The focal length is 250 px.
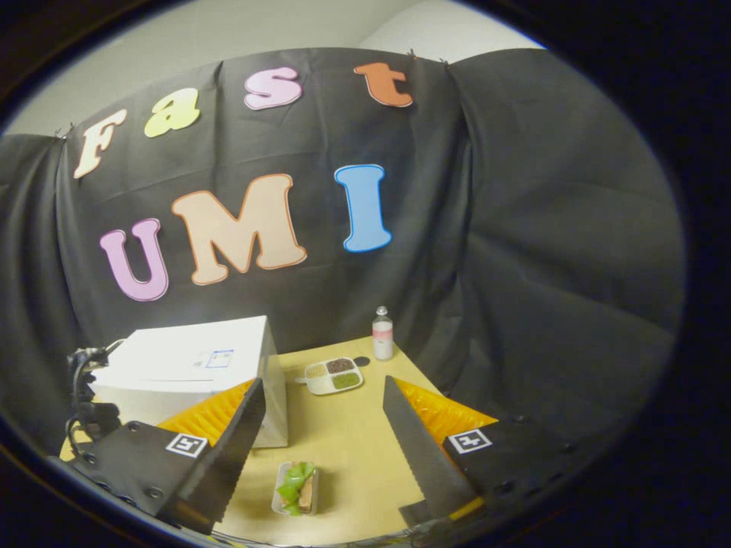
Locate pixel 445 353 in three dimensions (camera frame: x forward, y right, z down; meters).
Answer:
(0.923, 0.341, 0.364)

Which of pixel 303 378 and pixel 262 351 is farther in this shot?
pixel 303 378

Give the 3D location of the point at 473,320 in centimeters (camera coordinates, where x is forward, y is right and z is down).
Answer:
(86.8, 42.6, 19.9)

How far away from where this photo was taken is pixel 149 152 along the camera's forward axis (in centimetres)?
43.0

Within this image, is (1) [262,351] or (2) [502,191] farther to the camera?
(2) [502,191]

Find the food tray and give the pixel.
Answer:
[295, 487]

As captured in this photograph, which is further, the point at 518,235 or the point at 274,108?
the point at 518,235

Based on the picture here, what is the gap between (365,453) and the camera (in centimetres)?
36.4

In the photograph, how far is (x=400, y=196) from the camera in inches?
28.79

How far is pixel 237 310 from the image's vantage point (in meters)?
0.664

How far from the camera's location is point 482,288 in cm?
81.5

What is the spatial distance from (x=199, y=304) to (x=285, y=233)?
372 millimetres

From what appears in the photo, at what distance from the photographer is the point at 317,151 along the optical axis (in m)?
0.612

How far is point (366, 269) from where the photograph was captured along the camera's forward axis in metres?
0.772

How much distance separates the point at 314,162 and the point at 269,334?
21.47 inches

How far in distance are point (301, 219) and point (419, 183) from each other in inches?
15.79

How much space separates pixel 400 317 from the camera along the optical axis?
85.8 centimetres

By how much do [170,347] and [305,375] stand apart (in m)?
0.381
